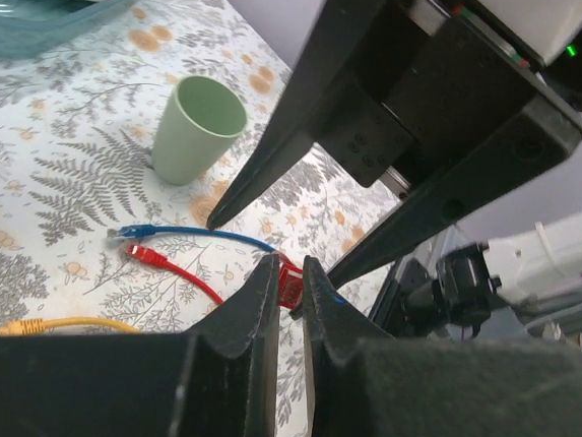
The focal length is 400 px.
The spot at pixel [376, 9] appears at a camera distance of 0.131 meters.
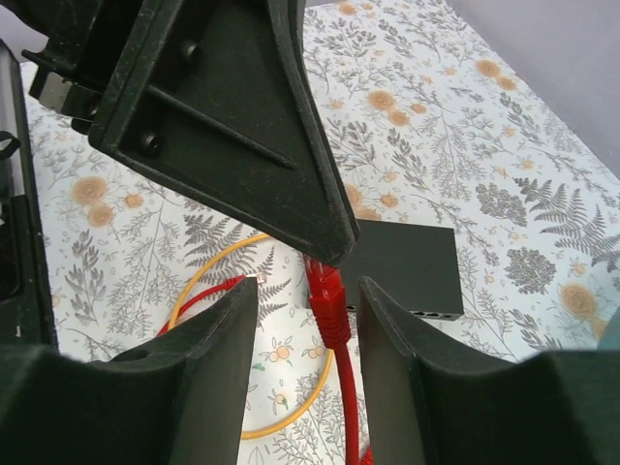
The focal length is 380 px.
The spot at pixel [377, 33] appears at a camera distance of 0.628 meters.
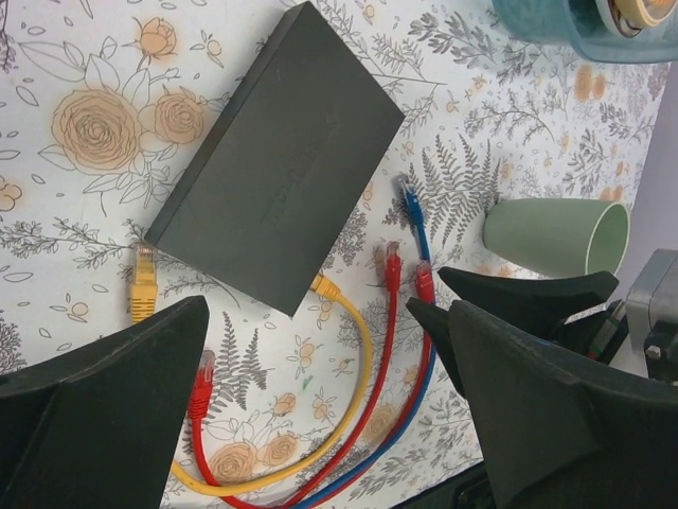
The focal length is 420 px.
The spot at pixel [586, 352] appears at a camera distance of 0.226 meters.
